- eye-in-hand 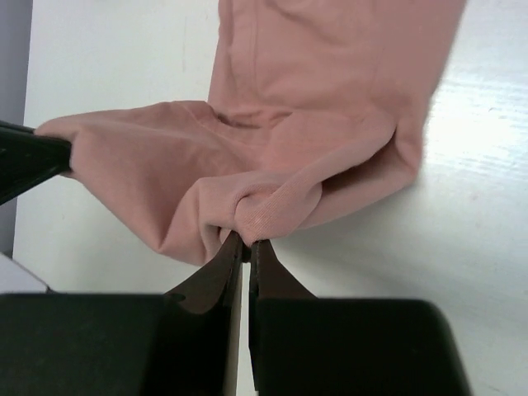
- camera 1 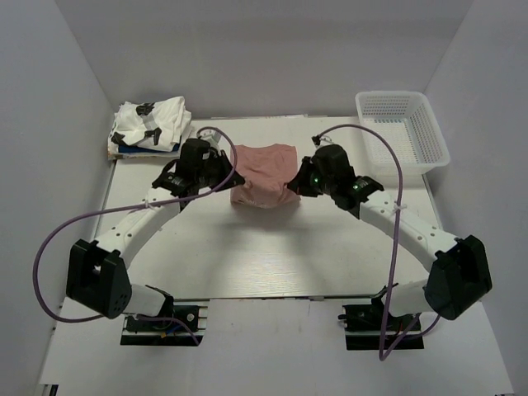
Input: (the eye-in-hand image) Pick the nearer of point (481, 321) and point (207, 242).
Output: Point (207, 242) is nearer the lens.
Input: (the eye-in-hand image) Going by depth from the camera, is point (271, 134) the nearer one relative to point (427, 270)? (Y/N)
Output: N
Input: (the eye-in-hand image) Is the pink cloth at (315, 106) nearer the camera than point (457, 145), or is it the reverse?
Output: Point (457, 145) is nearer.
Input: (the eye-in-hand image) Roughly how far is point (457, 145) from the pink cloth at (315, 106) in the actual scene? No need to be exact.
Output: Roughly 12cm.
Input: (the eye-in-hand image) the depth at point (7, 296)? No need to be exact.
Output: 3cm.
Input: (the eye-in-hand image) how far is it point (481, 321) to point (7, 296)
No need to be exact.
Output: Just about 30cm.
